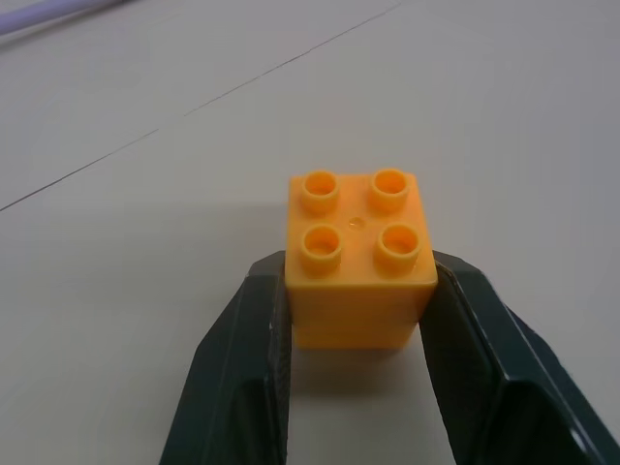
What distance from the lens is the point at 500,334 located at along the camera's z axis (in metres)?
0.06

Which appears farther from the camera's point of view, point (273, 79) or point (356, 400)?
point (273, 79)

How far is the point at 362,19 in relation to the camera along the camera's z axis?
0.21 m

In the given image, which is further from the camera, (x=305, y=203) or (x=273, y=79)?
(x=273, y=79)

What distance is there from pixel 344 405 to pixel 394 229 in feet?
0.14

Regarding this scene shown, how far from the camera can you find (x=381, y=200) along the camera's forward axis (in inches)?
3.26

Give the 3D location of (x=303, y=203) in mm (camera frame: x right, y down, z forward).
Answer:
(-1, -7, 86)

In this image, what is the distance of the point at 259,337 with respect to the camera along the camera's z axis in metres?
0.06

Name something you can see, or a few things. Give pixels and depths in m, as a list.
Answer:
- orange-yellow cube (360, 253): 0.080 m

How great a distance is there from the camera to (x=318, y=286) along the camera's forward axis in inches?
2.98

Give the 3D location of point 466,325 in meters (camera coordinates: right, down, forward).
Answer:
(0.027, 0.016, 0.065)

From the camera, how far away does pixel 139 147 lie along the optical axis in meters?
0.16

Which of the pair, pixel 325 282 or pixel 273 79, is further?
pixel 273 79

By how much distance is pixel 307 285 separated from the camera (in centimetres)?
7.6

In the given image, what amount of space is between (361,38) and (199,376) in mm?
194

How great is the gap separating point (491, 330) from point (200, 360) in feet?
0.16

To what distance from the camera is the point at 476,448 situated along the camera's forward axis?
0.06 meters
